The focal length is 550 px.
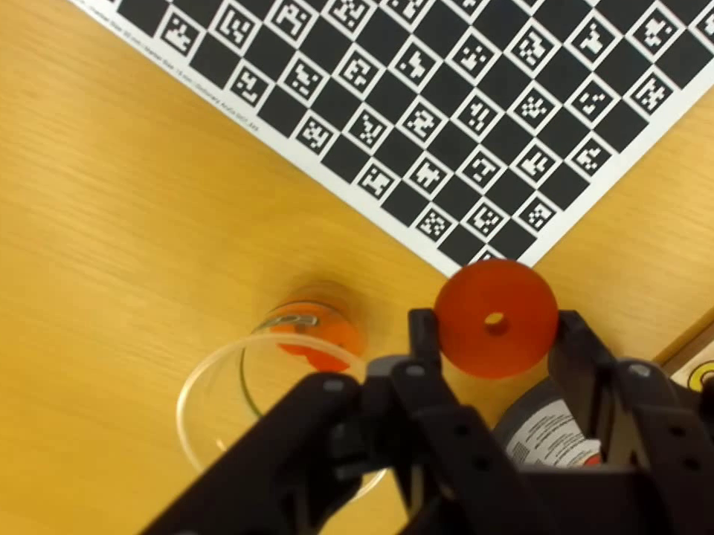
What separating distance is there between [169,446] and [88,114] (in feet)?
0.728

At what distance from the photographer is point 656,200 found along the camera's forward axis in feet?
0.961

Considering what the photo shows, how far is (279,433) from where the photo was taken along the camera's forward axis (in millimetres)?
103

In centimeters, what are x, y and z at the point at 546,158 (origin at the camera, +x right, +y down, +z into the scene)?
(9.9, -5.7, 27.8)

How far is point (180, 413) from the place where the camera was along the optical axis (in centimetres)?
23.6

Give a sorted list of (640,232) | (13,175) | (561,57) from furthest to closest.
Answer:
(13,175)
(640,232)
(561,57)

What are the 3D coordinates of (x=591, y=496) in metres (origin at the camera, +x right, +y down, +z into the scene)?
(0.039, 0.038, 0.087)

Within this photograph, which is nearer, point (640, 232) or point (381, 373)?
point (381, 373)

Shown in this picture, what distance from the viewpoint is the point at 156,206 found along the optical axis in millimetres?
321

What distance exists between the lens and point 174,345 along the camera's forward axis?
355 mm

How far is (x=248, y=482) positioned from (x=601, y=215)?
26.7cm

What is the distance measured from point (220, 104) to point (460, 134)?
0.411 feet

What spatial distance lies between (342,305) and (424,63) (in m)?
0.146

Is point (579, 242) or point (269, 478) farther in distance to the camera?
point (579, 242)

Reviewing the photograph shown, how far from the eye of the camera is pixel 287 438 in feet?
0.333

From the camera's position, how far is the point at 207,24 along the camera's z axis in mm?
273

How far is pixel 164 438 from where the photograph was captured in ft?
1.260

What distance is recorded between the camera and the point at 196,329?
13.74 inches

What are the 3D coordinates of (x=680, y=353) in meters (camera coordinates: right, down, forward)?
(0.200, 0.053, 0.324)

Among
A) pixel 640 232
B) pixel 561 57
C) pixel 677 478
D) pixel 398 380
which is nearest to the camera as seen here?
pixel 677 478

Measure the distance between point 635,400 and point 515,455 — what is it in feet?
0.801

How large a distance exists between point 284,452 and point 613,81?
24.5 cm

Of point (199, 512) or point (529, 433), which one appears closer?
point (199, 512)
